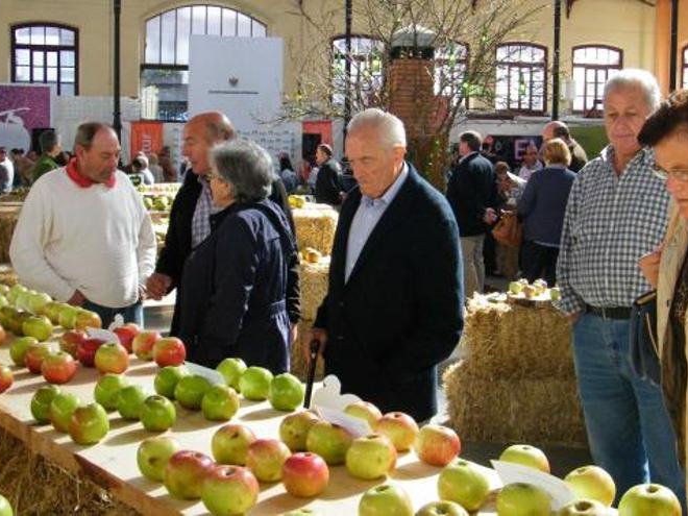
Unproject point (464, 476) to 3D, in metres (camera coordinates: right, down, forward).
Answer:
(0.24, 0.43, 2.25)

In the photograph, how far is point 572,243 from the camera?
13.0ft

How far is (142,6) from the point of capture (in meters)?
28.8

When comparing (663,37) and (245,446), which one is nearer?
(245,446)

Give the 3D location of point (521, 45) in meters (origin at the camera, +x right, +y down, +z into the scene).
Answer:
(4.65, -5.57, 29.78)

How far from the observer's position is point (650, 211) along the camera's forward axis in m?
3.68

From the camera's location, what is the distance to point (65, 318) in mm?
4292

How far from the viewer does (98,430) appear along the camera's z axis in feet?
9.17

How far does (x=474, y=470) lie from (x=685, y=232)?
84cm

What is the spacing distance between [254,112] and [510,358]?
749 centimetres

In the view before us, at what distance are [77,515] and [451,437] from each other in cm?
145

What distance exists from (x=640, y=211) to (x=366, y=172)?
0.90 metres

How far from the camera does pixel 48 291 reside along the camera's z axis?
16.8ft

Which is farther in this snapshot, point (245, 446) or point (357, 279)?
point (357, 279)

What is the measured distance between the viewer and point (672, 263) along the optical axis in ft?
8.87

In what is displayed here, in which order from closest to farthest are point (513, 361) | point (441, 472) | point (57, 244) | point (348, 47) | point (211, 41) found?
point (441, 472)
point (57, 244)
point (513, 361)
point (211, 41)
point (348, 47)

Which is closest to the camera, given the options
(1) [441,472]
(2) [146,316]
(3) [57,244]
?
(1) [441,472]

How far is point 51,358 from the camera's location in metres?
3.47

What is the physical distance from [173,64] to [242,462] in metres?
27.5

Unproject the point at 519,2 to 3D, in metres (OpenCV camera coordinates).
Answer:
(2.36, -3.43, 15.27)

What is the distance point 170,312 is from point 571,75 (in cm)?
2141

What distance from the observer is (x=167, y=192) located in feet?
48.0

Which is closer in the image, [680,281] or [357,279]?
[680,281]
